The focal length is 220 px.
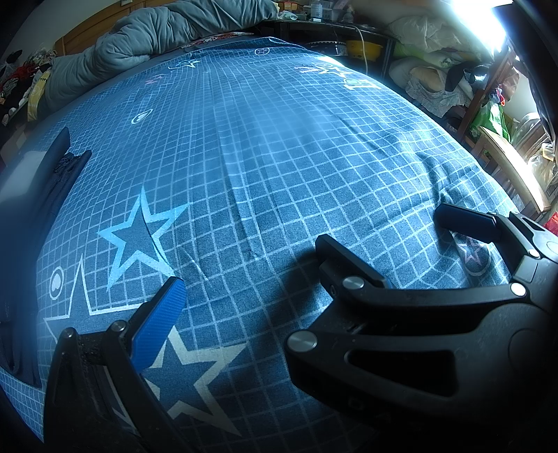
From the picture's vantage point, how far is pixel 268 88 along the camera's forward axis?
26.8 cm

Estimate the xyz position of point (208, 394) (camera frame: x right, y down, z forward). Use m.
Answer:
(-0.036, 0.091, 0.087)

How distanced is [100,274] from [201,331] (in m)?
0.094

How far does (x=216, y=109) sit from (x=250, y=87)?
85 millimetres

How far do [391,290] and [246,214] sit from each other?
105 mm

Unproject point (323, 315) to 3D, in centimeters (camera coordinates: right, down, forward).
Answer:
(1.8, 3.2, 7.4)

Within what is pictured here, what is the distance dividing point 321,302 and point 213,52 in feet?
2.484

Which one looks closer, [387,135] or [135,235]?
[135,235]

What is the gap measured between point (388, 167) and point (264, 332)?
0.559 ft

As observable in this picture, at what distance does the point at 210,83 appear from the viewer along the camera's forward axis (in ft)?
0.968

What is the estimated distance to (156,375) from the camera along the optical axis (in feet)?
0.297

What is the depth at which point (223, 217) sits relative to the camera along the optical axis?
14.5 centimetres

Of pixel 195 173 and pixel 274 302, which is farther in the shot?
pixel 195 173

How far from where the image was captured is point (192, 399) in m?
0.085

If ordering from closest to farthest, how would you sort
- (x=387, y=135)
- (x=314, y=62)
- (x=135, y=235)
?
(x=135, y=235) → (x=387, y=135) → (x=314, y=62)

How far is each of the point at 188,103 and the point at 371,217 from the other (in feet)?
0.907

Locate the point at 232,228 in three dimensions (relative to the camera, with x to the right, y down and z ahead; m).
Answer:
(-0.028, 0.000, 0.140)

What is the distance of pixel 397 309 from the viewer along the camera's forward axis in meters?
0.061

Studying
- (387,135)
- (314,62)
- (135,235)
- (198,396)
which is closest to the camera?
(198,396)

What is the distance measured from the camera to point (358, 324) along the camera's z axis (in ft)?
0.219

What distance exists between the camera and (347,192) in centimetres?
15.7

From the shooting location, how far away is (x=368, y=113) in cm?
22.9

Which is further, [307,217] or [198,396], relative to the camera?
[307,217]
